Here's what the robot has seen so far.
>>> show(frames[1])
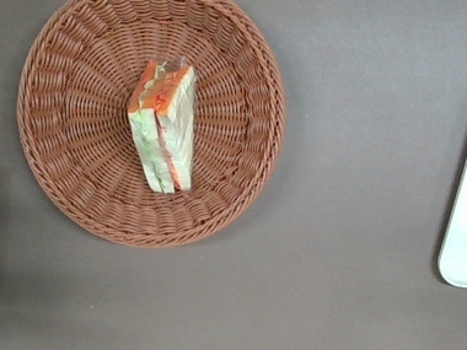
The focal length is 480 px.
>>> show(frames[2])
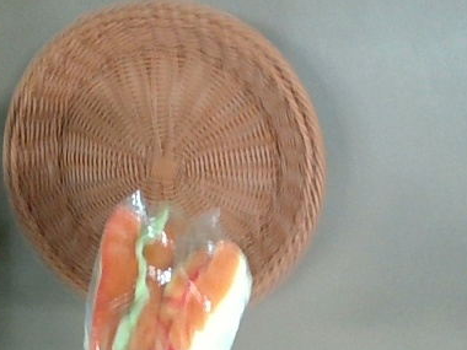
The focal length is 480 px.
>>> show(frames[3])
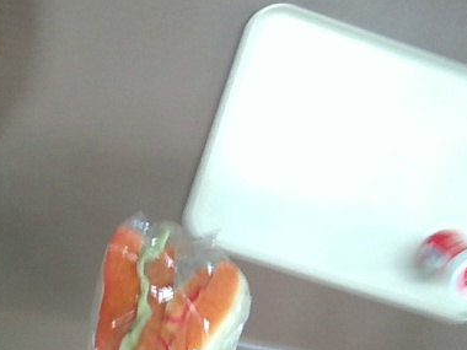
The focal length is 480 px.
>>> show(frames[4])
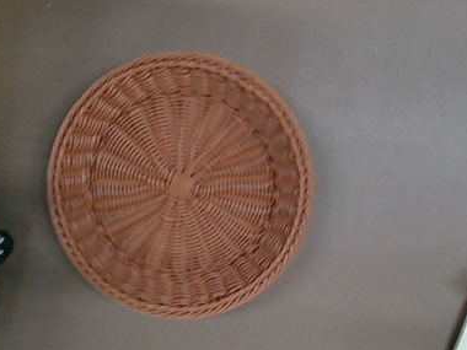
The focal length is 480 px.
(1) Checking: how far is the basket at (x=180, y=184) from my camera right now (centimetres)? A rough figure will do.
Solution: 56
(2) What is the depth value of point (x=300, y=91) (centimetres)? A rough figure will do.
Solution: 57
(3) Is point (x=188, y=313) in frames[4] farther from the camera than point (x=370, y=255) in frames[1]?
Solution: nope
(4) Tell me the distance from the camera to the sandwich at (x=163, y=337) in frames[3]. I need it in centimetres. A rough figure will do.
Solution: 14
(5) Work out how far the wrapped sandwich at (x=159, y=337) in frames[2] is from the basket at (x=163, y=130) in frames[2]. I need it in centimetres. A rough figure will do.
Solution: 32
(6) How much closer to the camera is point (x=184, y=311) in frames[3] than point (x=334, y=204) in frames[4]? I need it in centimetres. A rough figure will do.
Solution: 43
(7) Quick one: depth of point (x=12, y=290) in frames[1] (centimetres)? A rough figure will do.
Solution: 59
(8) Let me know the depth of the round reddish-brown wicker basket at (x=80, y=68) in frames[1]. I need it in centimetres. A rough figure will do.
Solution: 55
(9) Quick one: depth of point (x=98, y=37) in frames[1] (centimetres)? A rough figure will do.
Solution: 55
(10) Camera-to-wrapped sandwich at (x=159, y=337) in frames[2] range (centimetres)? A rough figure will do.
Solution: 16
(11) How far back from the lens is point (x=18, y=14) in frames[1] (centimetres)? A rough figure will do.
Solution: 55
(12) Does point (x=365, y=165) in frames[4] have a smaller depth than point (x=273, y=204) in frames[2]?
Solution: nope
